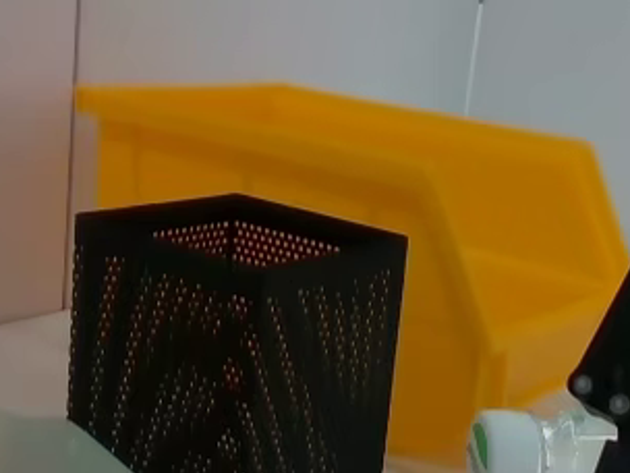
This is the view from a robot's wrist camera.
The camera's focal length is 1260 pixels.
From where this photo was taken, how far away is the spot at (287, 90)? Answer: 666 millimeters
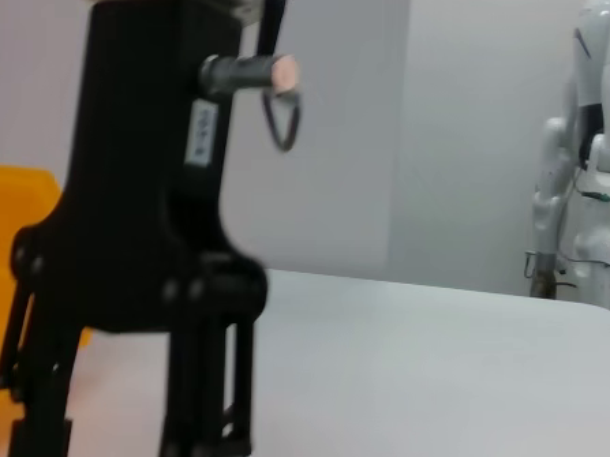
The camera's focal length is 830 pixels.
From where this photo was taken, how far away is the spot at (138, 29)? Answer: 228 millimeters
